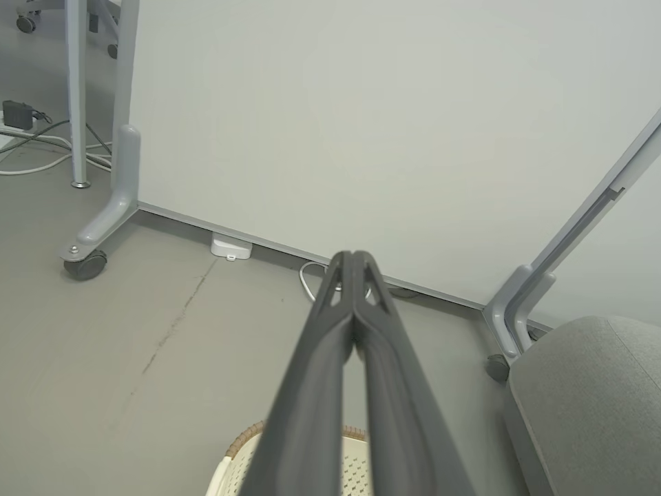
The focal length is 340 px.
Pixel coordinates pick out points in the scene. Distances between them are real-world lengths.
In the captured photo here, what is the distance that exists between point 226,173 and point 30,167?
55.2cm

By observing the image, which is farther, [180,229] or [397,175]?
[180,229]

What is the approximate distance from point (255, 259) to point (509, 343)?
2.247 ft

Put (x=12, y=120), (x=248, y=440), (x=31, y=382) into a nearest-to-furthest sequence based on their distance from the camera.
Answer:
(x=248, y=440)
(x=31, y=382)
(x=12, y=120)

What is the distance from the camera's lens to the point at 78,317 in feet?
2.000

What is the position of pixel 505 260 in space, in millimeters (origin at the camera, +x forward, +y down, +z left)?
(813, 31, -444)

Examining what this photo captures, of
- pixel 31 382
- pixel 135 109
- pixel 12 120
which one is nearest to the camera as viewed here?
pixel 31 382

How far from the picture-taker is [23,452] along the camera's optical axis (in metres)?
0.441

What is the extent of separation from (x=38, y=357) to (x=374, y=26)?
2.473 feet

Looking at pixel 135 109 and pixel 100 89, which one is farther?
pixel 100 89

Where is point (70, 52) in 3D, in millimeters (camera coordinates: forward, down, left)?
(722, -414, 550)

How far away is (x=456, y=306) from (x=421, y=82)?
66.0 cm

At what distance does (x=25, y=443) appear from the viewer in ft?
1.477

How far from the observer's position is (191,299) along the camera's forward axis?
2.345 ft

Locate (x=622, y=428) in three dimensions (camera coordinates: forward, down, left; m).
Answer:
(0.418, 0.251, -0.403)

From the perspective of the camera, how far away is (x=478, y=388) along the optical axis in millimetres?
767

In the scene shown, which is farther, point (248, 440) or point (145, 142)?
point (145, 142)

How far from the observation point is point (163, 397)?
0.551 m

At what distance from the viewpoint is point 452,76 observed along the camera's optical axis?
585 mm

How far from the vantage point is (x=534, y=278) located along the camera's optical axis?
0.848 m

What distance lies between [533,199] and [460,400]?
479mm

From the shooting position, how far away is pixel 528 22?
52.6cm

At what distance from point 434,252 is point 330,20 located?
53.9 centimetres
